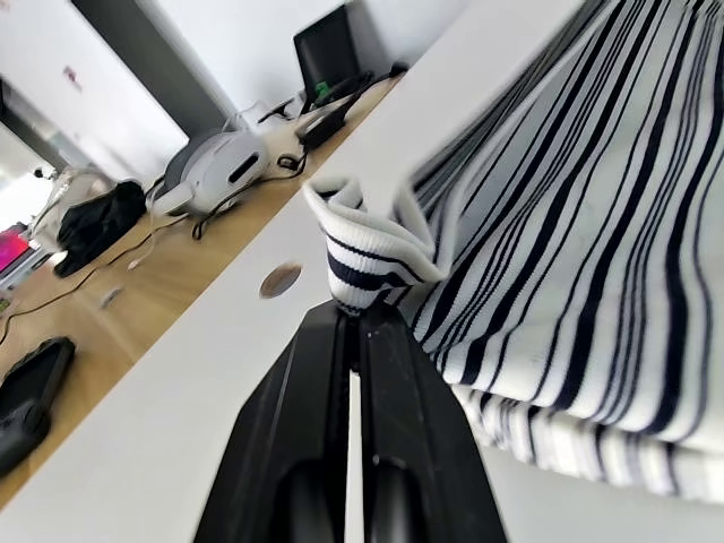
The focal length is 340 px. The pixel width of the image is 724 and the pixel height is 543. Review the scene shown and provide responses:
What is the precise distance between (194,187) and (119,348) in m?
0.261

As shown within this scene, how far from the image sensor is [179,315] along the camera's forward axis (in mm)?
394

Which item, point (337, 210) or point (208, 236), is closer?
point (337, 210)

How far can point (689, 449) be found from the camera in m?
0.106

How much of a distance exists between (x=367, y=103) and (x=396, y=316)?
64.0 centimetres

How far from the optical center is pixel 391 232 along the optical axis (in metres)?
0.077

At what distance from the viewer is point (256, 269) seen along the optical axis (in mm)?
368

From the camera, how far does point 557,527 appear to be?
11.4cm

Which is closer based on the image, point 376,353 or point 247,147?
point 376,353

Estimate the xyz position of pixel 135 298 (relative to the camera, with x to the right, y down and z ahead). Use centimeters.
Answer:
(-34.1, 1.1, 51.1)

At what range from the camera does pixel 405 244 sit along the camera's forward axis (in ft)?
0.255

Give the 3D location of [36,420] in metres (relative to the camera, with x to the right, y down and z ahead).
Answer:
(-0.335, 0.132, 0.346)

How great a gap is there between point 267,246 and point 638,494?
1.207 feet

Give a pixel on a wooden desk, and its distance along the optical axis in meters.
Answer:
[147, 316], 0.443 meters

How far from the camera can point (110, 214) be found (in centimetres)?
101.5

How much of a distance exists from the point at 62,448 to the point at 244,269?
23.2 centimetres

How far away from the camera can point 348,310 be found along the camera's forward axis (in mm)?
82

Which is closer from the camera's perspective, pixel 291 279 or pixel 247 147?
pixel 291 279
